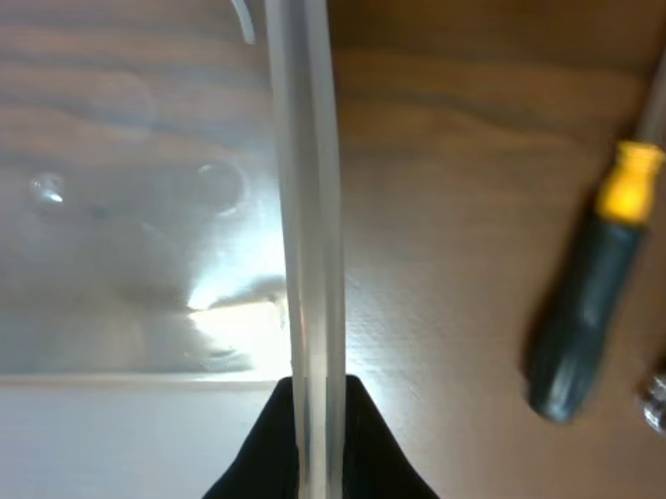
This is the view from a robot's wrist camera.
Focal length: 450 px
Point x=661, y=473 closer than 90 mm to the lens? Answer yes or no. No
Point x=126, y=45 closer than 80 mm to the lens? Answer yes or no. No
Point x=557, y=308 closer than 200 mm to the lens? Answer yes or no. Yes
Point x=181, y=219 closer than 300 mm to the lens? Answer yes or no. Yes
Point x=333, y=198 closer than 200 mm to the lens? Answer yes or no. Yes
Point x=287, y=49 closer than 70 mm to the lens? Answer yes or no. No
